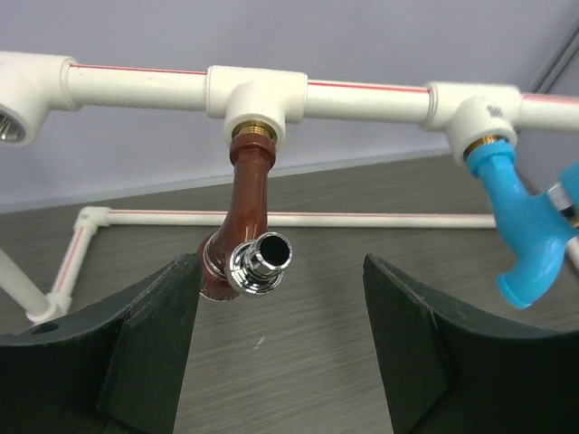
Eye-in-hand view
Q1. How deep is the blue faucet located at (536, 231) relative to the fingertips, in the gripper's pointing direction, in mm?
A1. About 30 mm, forward only.

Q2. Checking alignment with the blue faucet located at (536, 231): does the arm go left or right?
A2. Pretty sure it's right.

